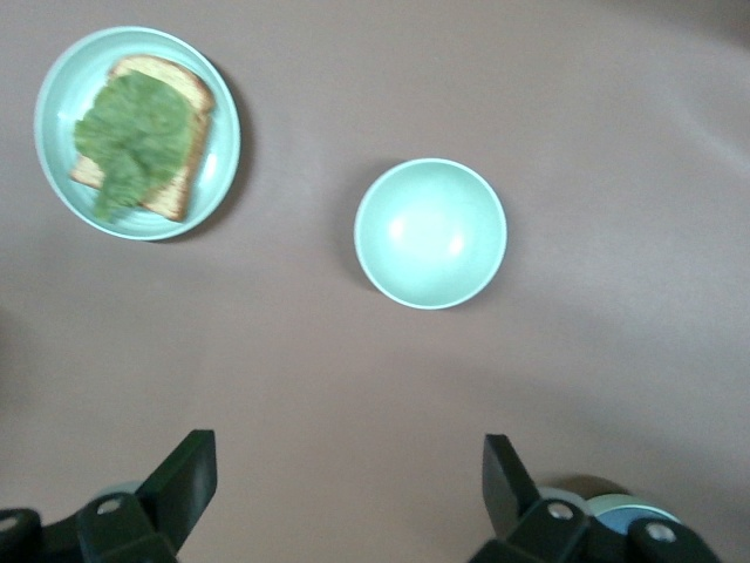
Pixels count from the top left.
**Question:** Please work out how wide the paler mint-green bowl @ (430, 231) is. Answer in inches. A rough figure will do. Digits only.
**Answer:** 5

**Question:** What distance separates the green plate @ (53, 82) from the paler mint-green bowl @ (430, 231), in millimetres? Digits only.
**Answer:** 393

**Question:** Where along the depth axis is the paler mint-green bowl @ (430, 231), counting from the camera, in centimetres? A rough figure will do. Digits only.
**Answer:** 45

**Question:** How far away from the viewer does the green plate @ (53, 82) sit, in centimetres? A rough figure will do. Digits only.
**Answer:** 44

